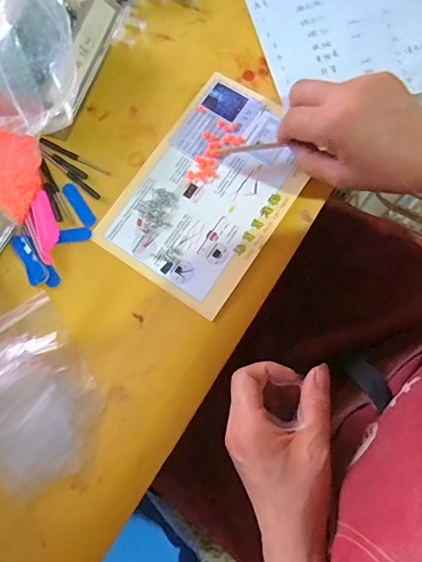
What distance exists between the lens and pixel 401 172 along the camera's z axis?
0.318 m

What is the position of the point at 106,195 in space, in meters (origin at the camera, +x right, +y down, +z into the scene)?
(-0.099, -0.081, 0.406)

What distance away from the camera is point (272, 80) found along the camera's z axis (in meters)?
0.423

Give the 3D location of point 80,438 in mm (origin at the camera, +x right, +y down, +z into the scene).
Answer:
(-110, 133, 362)

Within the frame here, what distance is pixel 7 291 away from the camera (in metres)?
0.391

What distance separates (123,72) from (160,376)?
0.984 ft

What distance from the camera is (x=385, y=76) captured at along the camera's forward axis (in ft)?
1.063

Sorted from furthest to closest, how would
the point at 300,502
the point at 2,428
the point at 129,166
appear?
1. the point at 129,166
2. the point at 2,428
3. the point at 300,502

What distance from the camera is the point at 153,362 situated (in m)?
0.375

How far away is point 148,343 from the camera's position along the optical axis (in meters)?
0.377

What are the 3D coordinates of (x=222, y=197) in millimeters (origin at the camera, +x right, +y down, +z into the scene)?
(11, -78, 400)

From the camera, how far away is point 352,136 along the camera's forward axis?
310mm

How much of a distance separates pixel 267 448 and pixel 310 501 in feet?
0.147

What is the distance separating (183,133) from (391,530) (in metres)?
0.358

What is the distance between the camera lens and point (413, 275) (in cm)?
51.3

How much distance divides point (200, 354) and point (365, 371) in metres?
0.162

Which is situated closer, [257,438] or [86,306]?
[257,438]

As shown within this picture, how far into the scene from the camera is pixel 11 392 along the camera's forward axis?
361mm

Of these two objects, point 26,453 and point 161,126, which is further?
point 161,126

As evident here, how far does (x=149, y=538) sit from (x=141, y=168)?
0.646m

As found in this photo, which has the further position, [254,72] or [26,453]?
[254,72]

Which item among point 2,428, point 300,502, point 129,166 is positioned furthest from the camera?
point 129,166

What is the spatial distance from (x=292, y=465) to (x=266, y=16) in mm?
422
